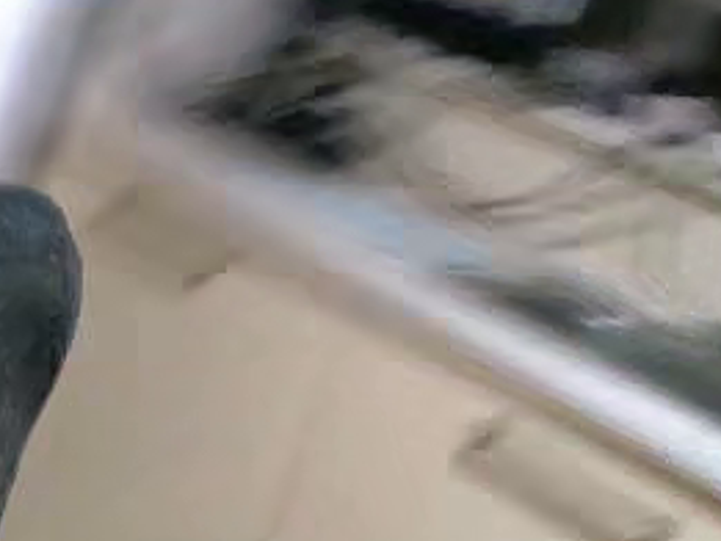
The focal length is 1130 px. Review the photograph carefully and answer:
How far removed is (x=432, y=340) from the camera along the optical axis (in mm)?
963

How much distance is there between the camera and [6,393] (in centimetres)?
8.2

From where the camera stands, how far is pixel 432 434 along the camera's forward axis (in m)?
0.961

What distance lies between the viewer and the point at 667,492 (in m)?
0.913

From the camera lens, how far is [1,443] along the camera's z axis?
83 millimetres

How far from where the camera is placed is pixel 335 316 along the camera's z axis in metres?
0.992

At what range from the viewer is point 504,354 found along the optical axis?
94.5cm

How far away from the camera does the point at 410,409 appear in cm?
96.8

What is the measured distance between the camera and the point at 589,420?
0.927 m
